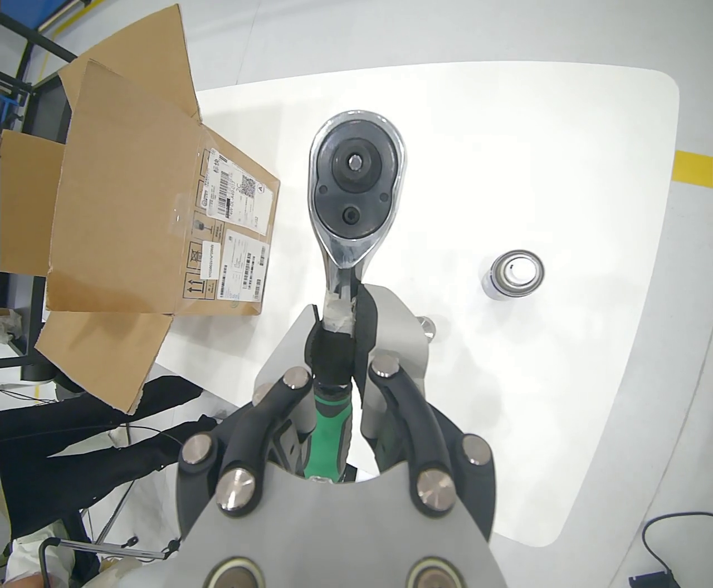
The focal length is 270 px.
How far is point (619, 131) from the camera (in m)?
0.283
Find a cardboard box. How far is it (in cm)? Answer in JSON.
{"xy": [164, 217], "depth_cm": 29.7}
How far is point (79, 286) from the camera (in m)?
0.244
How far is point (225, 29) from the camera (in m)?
1.459
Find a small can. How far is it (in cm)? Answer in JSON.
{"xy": [516, 274], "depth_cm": 23.6}
